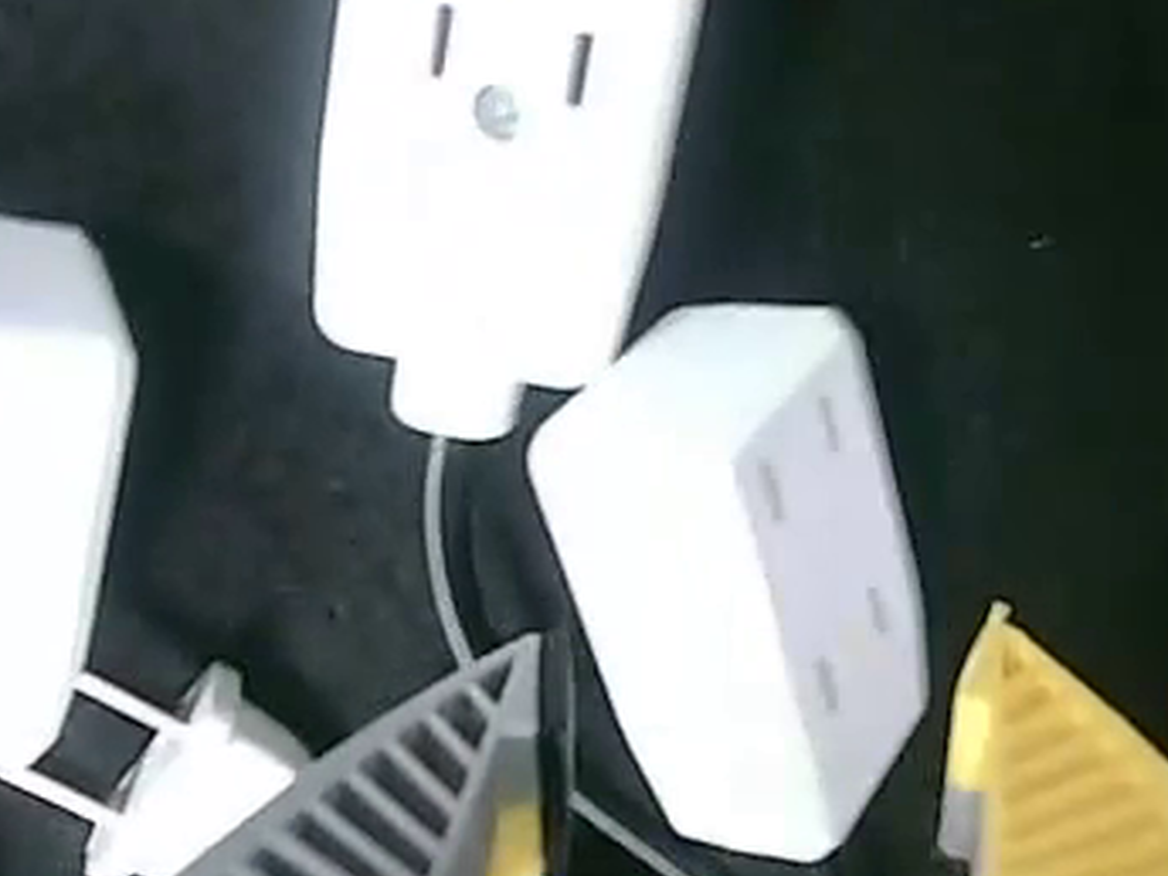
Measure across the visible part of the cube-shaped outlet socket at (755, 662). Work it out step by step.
Physical size ≈ 5.4 cm
Opposite edges: (673, 309), (803, 865)
Size in pixels = √((803 − 673)² + (865 − 309)²) = 571 px
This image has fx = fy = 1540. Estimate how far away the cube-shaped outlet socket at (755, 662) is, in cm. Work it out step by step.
Depth = focal length × physical size ÷ size in pixels = 1540 × 5.4 ÷ 571 = 14.6 cm
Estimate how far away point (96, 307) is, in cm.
13.8
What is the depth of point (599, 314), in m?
0.142
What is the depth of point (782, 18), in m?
0.148
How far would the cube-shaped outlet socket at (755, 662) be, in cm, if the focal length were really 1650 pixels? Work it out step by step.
Depth = focal length × physical size ÷ size in pixels = 1650 × 5.4 ÷ 571 = 15.6 cm
